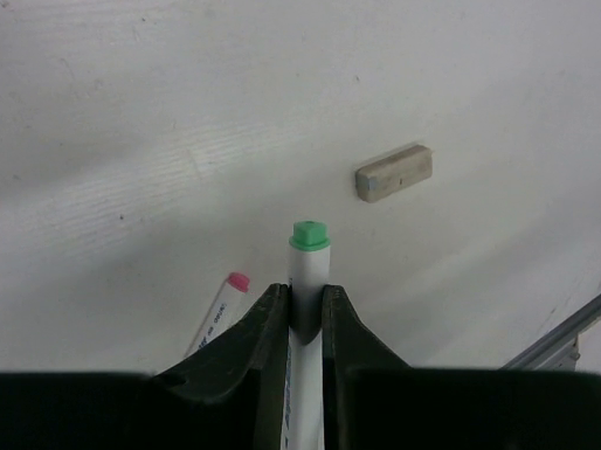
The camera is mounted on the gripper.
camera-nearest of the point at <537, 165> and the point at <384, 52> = point at <384, 52>
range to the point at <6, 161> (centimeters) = 18.4
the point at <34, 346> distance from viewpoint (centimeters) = 21.3
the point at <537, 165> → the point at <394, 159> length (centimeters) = 17.3
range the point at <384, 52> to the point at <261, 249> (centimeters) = 13.2
